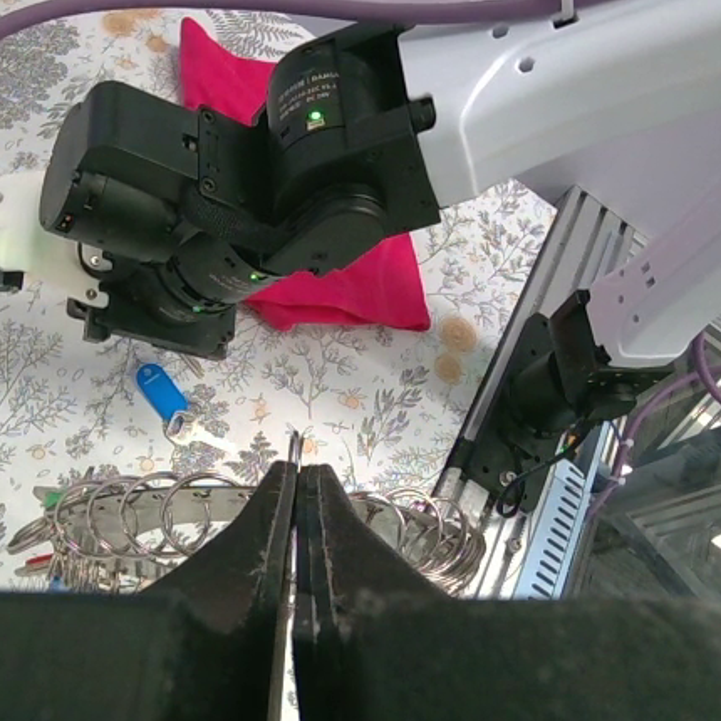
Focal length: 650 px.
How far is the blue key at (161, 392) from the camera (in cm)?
48.0
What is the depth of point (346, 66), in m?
0.260
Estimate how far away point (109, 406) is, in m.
0.468
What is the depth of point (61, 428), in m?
0.450
